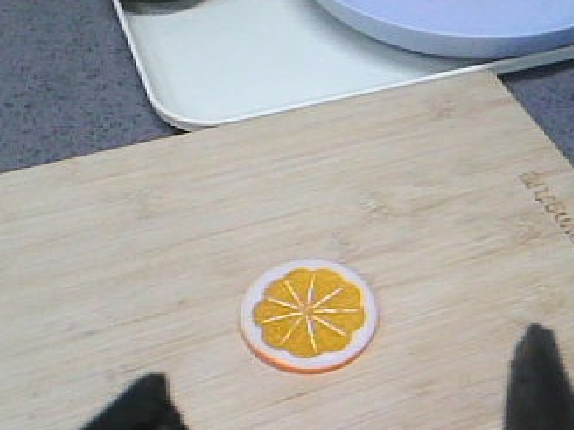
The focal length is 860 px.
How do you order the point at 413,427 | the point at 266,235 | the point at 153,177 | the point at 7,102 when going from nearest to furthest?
the point at 413,427 < the point at 266,235 < the point at 153,177 < the point at 7,102

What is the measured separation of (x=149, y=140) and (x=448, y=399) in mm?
217

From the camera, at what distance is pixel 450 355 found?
34.0 centimetres

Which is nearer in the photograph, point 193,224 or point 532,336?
point 532,336

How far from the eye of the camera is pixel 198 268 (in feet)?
1.229

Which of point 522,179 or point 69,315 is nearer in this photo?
point 69,315

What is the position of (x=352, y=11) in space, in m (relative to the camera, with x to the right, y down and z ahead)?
(0.037, -0.115, 0.490)

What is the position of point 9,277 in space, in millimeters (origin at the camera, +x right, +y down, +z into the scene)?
(-116, 26, 373)

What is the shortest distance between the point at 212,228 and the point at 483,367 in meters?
0.137

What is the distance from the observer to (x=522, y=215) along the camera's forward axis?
0.394 m

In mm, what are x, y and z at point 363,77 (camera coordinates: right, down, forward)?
(44, -78, 491)

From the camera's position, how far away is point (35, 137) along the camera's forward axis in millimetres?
460

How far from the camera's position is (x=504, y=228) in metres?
0.389

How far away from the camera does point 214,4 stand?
546 millimetres

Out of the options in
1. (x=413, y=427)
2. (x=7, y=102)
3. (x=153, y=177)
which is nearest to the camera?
(x=413, y=427)

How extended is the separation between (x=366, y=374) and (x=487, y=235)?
0.096 metres

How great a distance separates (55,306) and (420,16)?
0.293 metres

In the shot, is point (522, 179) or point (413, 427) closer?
point (413, 427)

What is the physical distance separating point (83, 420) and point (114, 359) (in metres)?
0.028

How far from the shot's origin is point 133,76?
1.631 ft

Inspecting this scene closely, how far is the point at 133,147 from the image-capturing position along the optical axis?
0.430 meters

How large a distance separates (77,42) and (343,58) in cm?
15.5

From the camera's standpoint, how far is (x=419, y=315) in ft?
1.163
